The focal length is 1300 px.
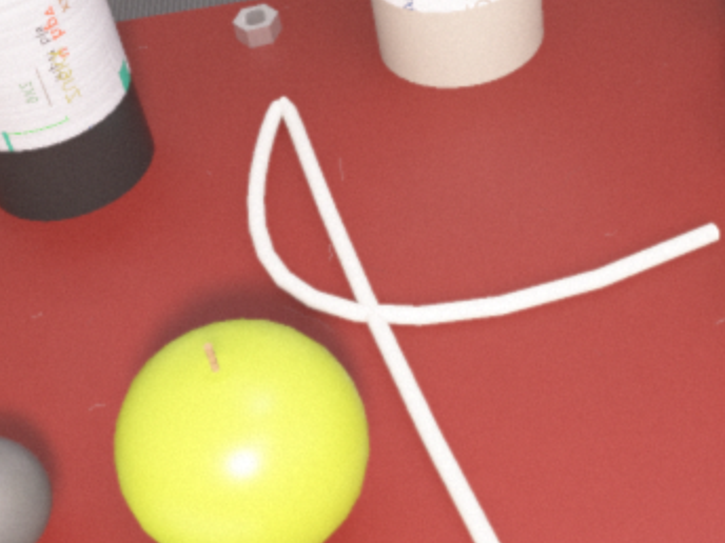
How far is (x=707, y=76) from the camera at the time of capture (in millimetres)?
556

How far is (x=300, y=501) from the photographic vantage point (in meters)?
0.375

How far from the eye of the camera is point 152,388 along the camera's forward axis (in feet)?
1.263

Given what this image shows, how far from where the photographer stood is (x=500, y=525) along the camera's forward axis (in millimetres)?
414

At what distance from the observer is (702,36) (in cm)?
57.6
